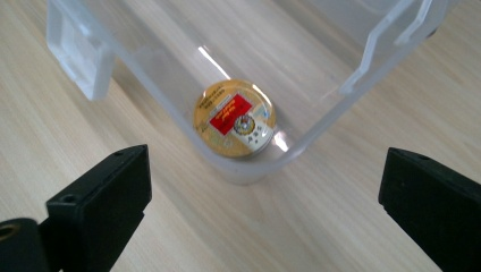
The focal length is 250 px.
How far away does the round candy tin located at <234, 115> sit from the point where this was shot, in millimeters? about 209 mm
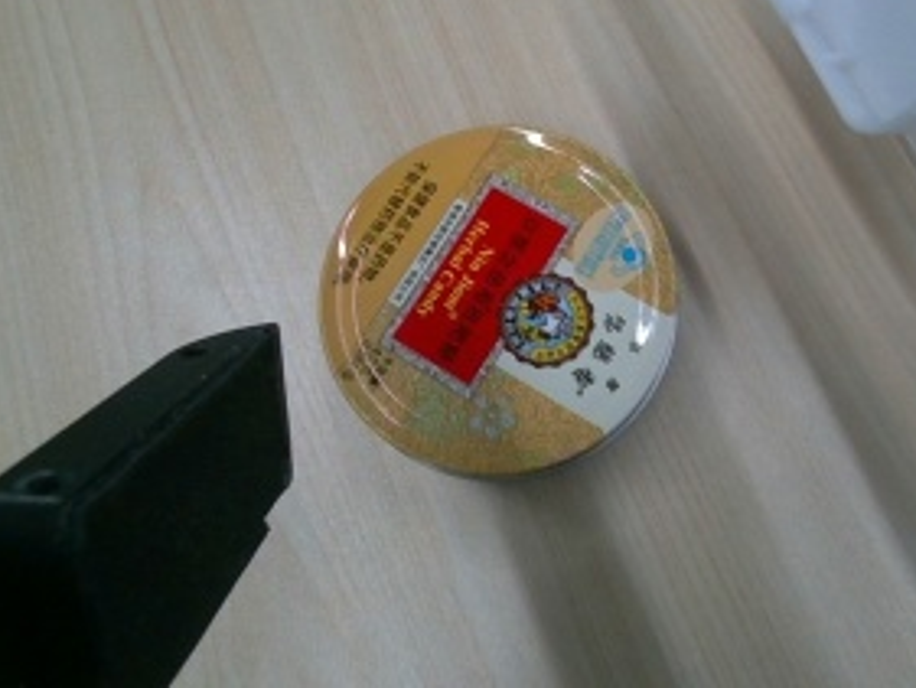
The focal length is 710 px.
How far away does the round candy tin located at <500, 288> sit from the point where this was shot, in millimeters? about 138 mm
